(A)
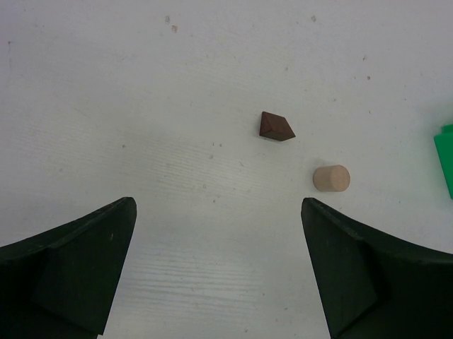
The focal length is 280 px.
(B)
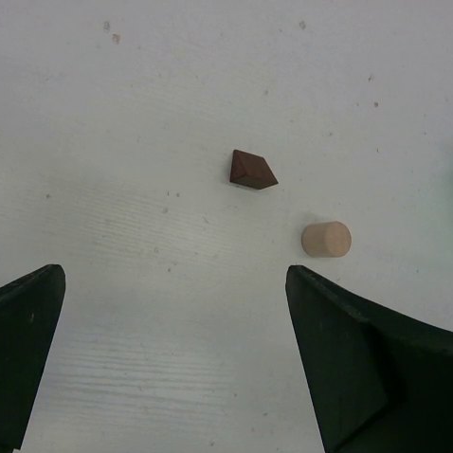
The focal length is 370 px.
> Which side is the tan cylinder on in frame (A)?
right
